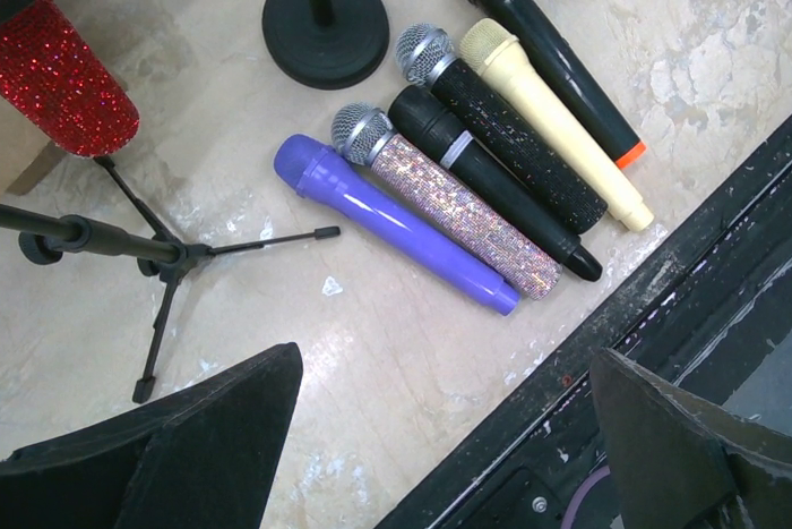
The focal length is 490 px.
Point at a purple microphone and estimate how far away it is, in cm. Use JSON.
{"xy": [313, 170], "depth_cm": 38.7}
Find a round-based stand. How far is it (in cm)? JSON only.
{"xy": [324, 34], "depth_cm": 42.2}
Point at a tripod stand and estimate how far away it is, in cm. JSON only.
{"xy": [54, 237], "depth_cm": 24.6}
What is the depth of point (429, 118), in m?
0.406
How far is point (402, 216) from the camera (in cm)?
40.6
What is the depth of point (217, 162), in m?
0.420
